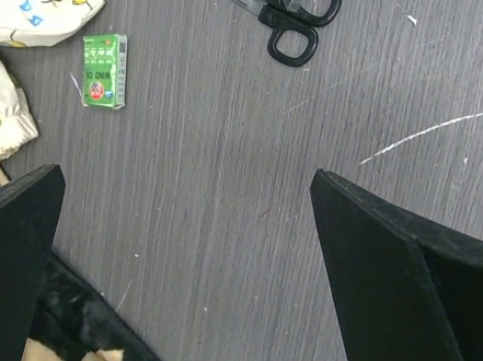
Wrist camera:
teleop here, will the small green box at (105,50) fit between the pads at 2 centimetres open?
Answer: Nope
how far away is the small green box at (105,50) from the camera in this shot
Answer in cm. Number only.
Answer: 34.7
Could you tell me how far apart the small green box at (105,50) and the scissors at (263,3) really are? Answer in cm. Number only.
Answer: 13.0
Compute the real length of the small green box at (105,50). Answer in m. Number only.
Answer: 0.057
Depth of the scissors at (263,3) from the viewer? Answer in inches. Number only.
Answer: 12.0
